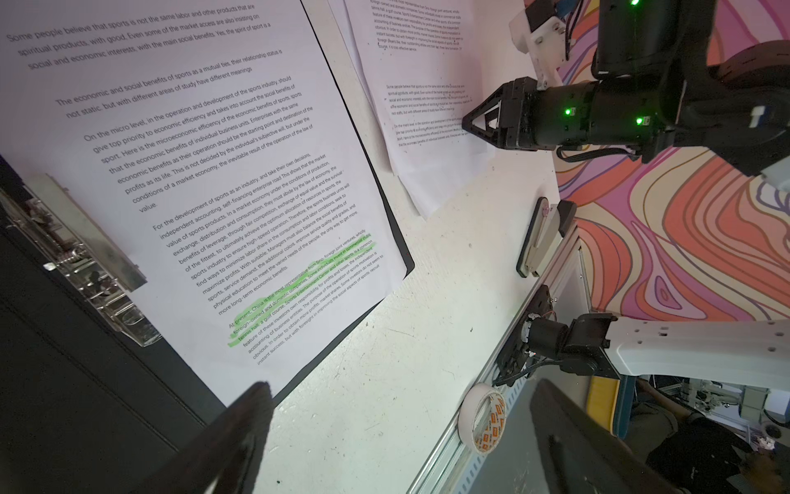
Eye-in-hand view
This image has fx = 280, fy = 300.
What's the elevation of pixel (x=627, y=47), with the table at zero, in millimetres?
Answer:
184 mm.
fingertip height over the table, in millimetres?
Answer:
177 mm.
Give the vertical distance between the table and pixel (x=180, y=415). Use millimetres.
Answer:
0 mm.
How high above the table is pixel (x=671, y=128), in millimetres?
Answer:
208 mm.
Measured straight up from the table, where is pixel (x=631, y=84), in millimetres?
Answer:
182 mm.
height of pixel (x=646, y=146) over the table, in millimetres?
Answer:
193 mm.
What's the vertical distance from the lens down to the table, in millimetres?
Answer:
247 mm.
